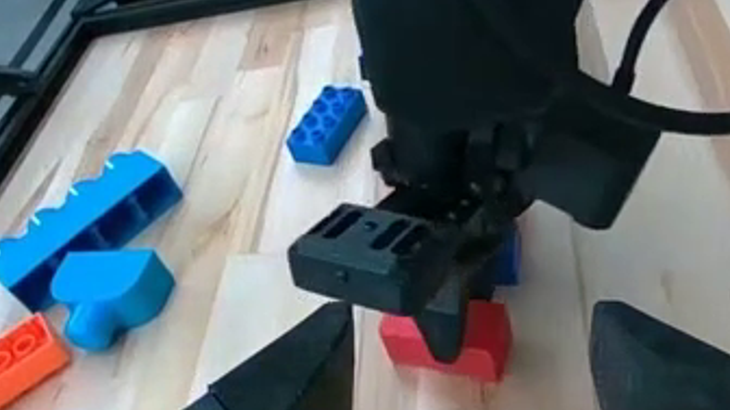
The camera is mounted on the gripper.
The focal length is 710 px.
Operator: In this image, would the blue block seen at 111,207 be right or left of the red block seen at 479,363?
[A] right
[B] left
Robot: B
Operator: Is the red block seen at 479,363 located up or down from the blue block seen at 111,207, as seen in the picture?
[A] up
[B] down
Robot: B
